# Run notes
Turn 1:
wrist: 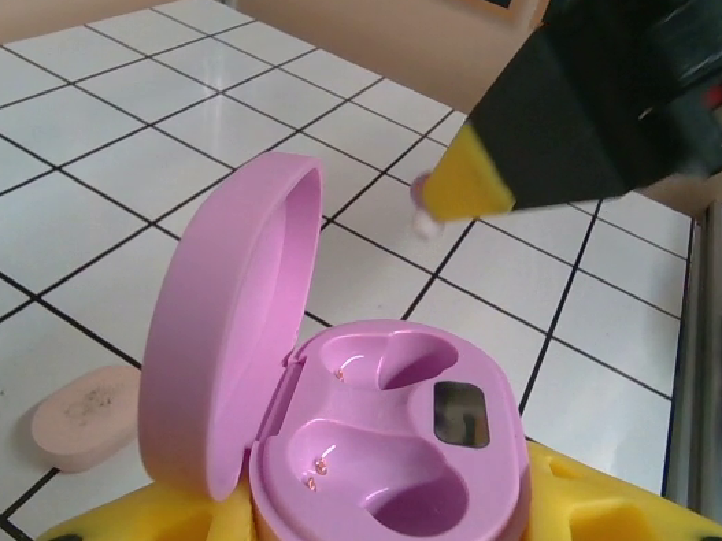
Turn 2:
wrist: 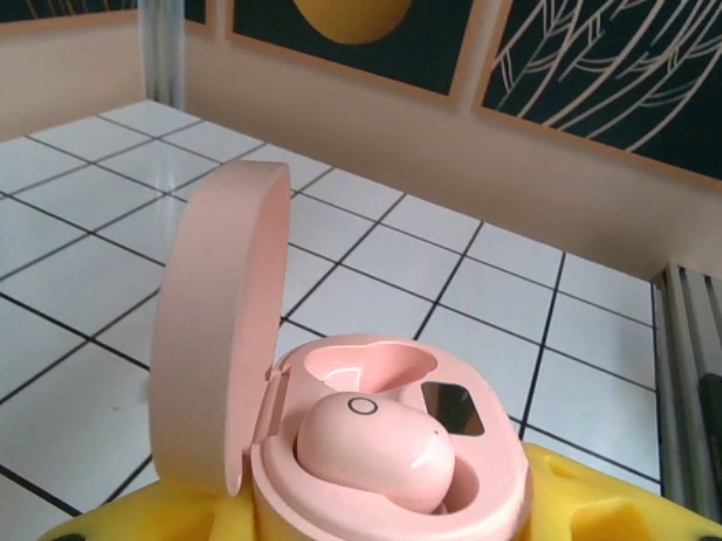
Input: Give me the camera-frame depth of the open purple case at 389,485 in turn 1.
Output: 0.08 meters
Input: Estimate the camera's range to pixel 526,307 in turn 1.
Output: 0.43 meters
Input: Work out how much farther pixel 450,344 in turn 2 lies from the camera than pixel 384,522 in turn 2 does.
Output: 0.39 meters
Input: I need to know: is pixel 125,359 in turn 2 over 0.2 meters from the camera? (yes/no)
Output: yes
